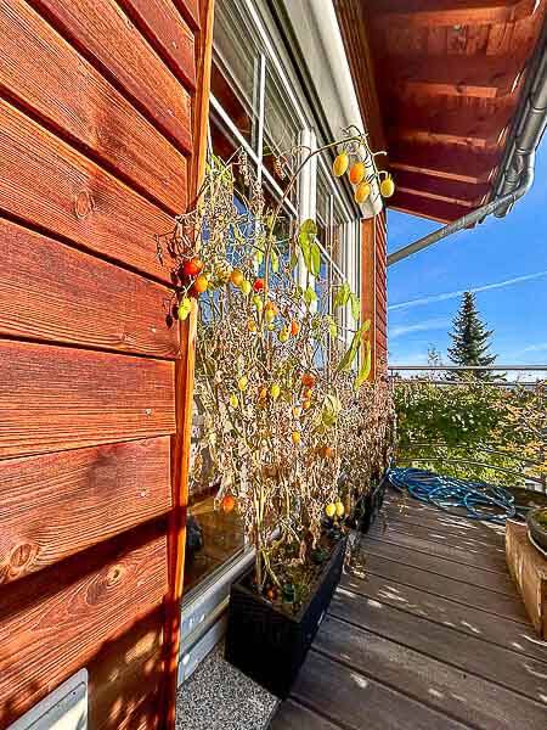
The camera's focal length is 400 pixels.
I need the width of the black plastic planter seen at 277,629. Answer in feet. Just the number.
0.9

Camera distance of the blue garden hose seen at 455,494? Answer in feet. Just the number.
8.9

